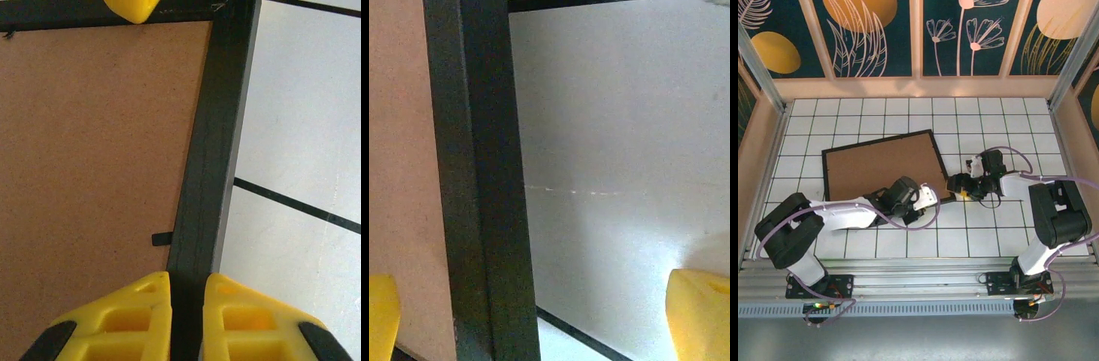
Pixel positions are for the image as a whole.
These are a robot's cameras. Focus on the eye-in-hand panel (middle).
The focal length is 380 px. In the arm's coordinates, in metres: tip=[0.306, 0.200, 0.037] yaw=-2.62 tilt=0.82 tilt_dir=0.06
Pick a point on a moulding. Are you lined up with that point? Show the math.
Moulding: at (475, 157)
Going straight down, the gripper lands at: (530, 291)
Offset right in the image ≈ -0.007 m
Offset up in the image ≈ 0.034 m
Image right, in the arm's axes = (cos(yaw), sin(yaw)) = (cos(-2.62), sin(-2.62)) = (-0.867, -0.498)
Image up, in the arm's axes = (-sin(yaw), cos(yaw)) = (0.498, -0.867)
Move = offset right * image right + offset up * image up = -0.007 * (-0.867, -0.498) + 0.034 * (0.498, -0.867) = (0.023, -0.026) m
Goal = tip + move = (0.306, 0.200) + (0.023, -0.026) = (0.329, 0.174) m
Distance to move = sqrt(0.023^2 + (-0.026)^2) = 0.035 m
Lined up (within 0.02 m)? 0.035 >= 0.02, so no
